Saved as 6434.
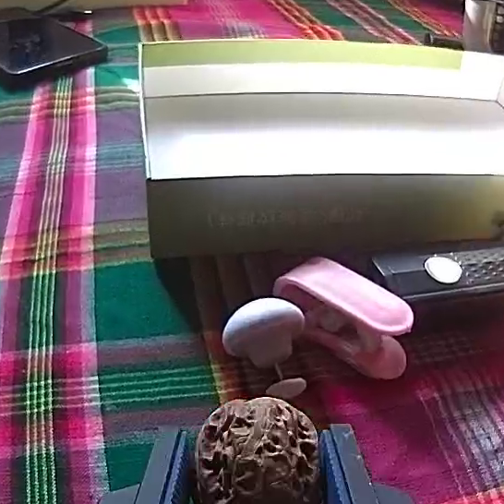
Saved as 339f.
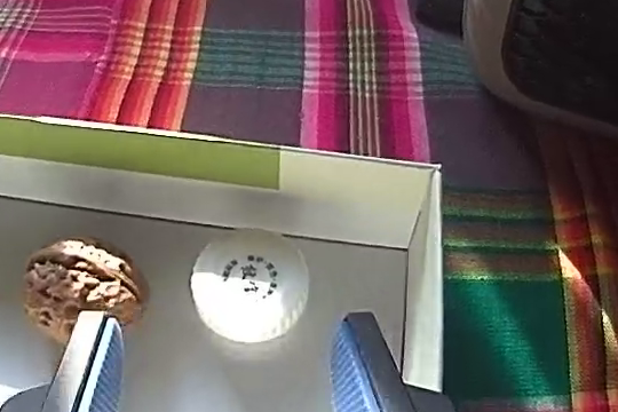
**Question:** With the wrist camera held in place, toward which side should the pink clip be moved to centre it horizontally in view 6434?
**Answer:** Left.

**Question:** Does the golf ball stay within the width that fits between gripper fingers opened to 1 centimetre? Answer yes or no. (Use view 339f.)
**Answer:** No.

